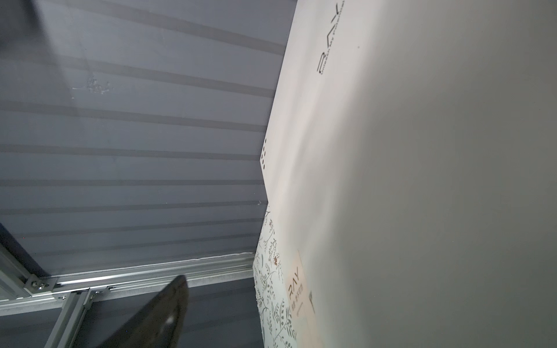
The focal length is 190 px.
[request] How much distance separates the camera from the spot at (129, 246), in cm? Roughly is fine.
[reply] 42 cm.
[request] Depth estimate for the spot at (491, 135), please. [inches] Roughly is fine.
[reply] 3 in.
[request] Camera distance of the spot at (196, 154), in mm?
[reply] 329 mm.
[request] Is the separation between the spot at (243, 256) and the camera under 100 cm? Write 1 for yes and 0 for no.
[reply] 1
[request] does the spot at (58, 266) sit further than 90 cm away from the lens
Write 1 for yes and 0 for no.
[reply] 0
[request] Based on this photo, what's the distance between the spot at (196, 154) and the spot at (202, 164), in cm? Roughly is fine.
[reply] 2 cm.
